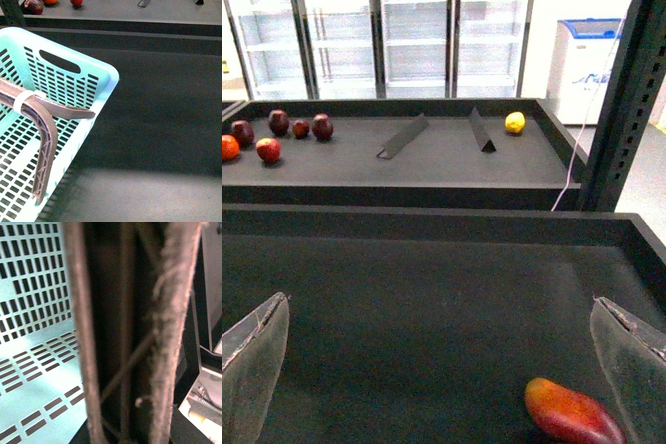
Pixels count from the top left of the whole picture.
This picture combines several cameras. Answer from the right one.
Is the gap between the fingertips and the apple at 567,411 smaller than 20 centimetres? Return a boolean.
false
